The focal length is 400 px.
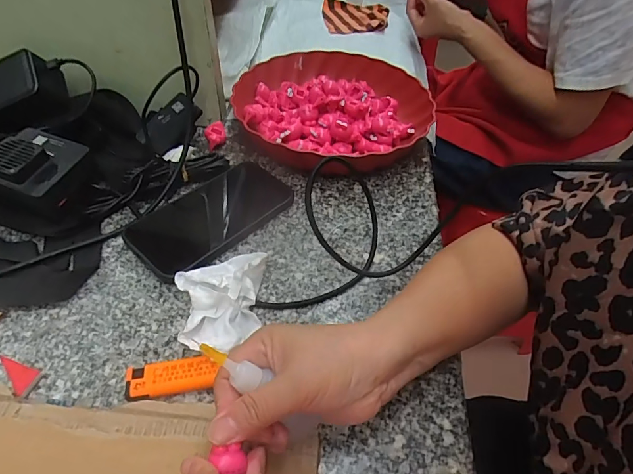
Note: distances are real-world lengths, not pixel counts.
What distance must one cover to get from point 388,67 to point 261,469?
0.526m

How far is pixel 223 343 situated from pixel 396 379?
0.130m

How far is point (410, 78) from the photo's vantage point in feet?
1.799

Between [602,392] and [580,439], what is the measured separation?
33mm

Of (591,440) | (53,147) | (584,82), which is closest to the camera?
(591,440)

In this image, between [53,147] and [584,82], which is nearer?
[53,147]

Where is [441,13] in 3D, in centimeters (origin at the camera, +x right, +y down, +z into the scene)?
(20.3, -36.5, 64.6)

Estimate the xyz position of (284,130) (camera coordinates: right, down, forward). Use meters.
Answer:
(-0.038, -0.125, 0.469)

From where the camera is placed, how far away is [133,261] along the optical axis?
0.377 metres

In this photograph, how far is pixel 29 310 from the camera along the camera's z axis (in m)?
0.338

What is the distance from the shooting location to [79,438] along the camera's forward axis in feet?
0.878

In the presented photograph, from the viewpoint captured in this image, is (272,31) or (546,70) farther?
(272,31)

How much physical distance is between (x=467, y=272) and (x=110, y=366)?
28.6 cm

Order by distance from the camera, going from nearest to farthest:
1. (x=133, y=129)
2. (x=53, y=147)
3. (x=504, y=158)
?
(x=53, y=147) < (x=133, y=129) < (x=504, y=158)

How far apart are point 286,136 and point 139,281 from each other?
0.228 m

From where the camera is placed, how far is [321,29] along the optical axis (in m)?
0.770

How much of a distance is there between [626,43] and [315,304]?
0.539m

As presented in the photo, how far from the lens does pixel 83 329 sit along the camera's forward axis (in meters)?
0.330

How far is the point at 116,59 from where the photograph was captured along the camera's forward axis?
470 mm

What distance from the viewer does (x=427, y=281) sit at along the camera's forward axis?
1.012 ft

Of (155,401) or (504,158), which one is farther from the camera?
(504,158)

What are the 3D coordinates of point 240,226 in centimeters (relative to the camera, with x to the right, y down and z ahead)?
(-13.1, -1.8, 69.4)

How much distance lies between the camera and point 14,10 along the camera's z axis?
43.9cm
